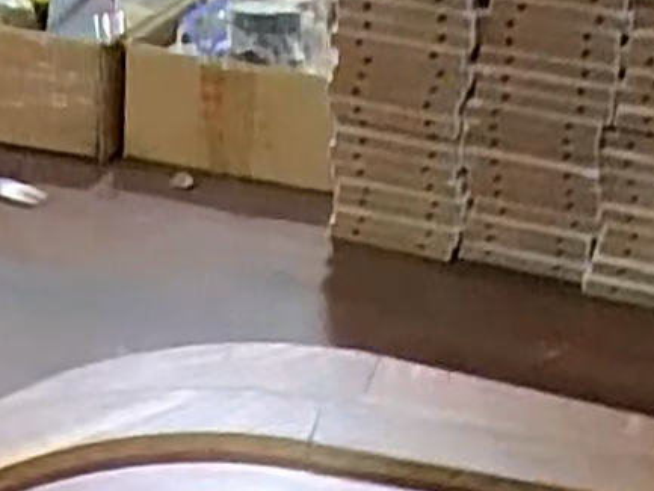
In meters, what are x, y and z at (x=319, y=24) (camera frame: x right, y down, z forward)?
(-0.008, -0.228, 1.185)

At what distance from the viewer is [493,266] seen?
0.999m

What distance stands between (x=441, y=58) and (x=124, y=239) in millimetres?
350

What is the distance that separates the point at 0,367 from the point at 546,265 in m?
0.458

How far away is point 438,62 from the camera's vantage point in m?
0.909

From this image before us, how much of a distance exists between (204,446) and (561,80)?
0.459 metres

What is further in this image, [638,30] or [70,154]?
[70,154]

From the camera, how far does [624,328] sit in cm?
90.8

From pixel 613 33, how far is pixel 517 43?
0.076 m

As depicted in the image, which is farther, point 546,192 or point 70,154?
point 70,154

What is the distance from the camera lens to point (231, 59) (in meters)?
1.104

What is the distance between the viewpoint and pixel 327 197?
1.075m

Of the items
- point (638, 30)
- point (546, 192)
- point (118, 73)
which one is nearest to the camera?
point (638, 30)

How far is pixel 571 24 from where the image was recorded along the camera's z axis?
0.872 meters

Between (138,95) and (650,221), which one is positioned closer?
(650,221)

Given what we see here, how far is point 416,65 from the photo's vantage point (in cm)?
92.1

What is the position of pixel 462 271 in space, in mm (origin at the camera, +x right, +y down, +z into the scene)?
(119, 22, 999)

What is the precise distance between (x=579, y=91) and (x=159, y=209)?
0.405m

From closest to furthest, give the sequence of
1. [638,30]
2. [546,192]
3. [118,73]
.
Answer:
[638,30]
[546,192]
[118,73]

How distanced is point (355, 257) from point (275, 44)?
21.5 cm

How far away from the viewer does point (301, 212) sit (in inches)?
42.06

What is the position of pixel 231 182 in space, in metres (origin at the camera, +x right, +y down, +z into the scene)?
(-0.093, -0.062, 1.121)

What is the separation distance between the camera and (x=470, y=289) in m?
0.965
